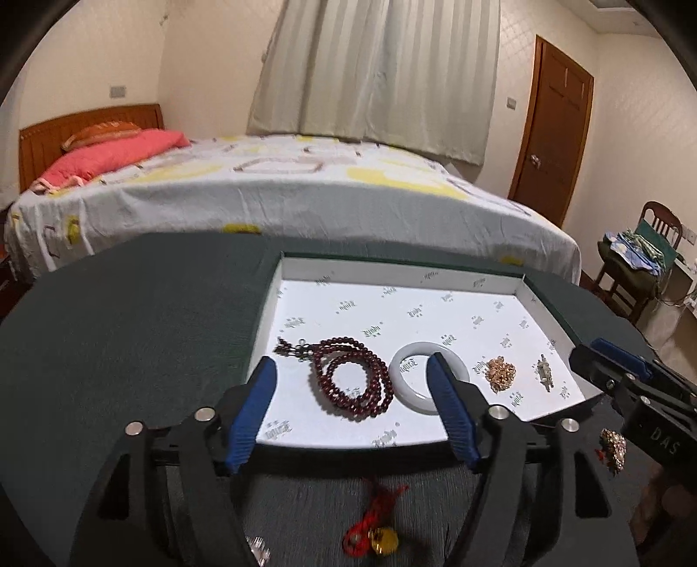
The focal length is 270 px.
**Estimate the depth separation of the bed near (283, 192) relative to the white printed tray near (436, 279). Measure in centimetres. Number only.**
13.7

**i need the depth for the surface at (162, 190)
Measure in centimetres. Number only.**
42.9

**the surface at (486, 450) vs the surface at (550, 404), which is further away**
surface at (550, 404)

